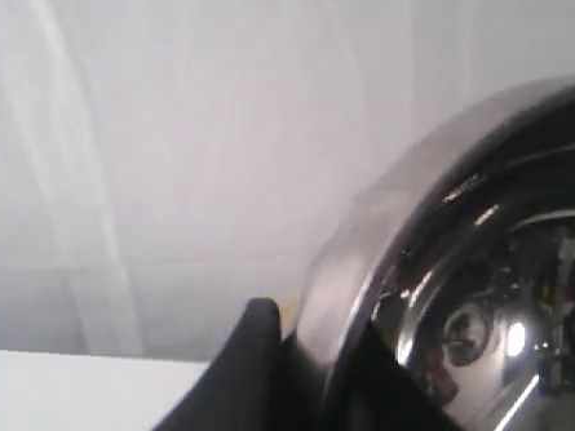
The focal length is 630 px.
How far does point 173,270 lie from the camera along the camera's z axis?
0.628 meters

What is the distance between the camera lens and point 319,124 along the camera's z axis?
1.710 ft

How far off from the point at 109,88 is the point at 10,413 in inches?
11.39

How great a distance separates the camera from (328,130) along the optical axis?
1.718 feet

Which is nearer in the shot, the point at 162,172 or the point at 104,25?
the point at 104,25

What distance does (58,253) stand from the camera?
629 mm

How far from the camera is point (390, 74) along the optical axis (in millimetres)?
489

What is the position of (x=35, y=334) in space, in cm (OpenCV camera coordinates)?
(-26.9, 12.7, 69.7)

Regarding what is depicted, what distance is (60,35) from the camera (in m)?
0.497

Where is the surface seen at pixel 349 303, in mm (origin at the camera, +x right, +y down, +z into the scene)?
(9, 13, 95)

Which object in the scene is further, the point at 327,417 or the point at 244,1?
the point at 244,1

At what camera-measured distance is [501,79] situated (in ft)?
1.588

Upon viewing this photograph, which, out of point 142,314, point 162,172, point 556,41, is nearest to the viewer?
point 556,41

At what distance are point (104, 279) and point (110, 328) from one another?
67 millimetres

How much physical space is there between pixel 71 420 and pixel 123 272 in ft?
0.468

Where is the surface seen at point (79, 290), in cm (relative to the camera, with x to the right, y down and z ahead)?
(-21.0, 7.6, 65.5)

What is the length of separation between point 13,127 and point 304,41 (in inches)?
10.39

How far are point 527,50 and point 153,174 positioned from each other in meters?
0.326

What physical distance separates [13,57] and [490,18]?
373mm

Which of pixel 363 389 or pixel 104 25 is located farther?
pixel 104 25

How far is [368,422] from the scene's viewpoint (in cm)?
7.8

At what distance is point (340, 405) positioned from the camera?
3.26 inches

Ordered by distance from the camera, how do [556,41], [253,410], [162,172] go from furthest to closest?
[162,172], [556,41], [253,410]
